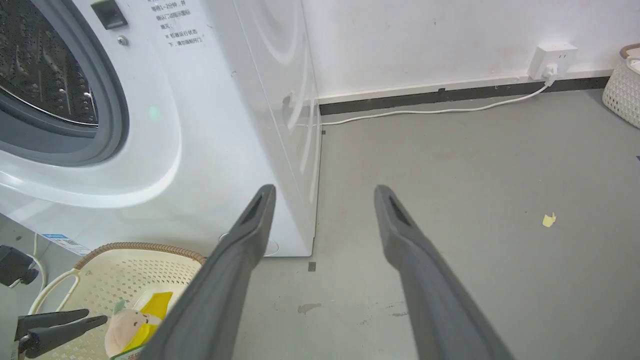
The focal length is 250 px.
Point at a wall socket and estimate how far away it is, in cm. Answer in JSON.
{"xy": [556, 54], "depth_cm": 64.5}
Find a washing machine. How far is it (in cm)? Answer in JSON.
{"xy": [161, 114], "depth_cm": 27.9}
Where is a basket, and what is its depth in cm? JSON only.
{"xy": [127, 270], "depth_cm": 50.1}
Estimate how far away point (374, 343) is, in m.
0.418
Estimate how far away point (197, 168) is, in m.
0.315
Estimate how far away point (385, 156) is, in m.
0.694
